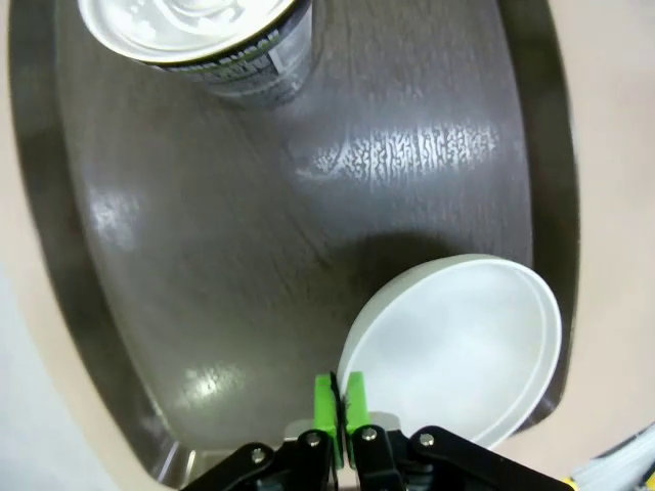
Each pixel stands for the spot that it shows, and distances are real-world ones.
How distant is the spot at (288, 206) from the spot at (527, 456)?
around 13.1 inches

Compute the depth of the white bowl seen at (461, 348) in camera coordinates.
around 6.3 inches

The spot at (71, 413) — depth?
around 7.8 inches

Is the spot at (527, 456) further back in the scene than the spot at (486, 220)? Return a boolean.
true

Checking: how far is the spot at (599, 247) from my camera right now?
around 8.6 inches

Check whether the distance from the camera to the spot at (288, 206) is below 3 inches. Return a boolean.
false

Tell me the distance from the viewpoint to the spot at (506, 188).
around 7.5 inches

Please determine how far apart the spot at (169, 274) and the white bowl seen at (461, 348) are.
around 5.8 inches

